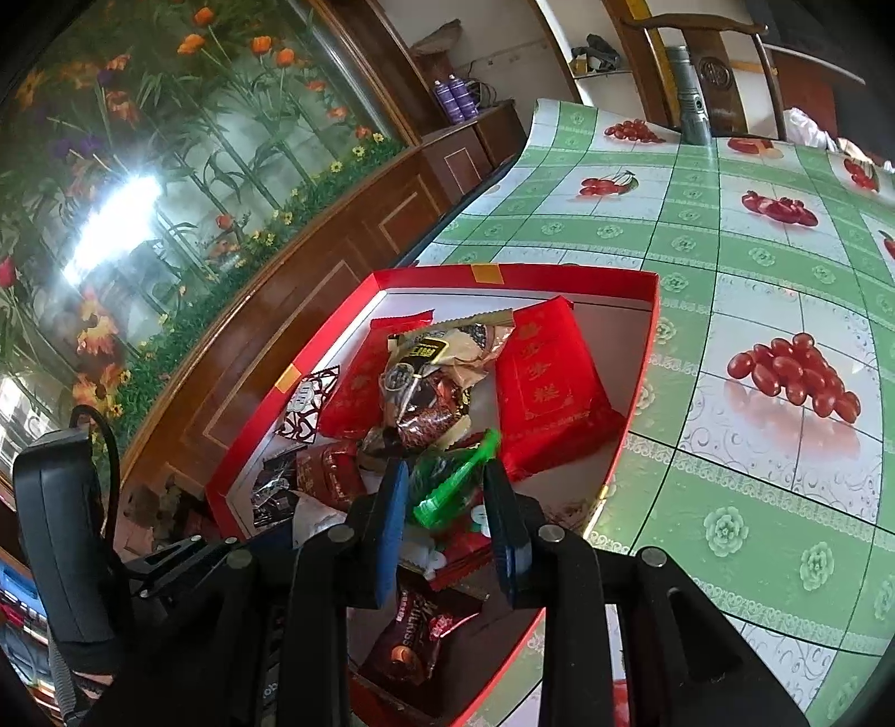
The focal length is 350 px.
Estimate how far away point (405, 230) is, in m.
1.170
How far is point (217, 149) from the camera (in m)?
0.690
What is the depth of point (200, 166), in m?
0.670
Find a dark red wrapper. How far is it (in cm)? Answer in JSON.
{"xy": [557, 415], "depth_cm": 15.4}
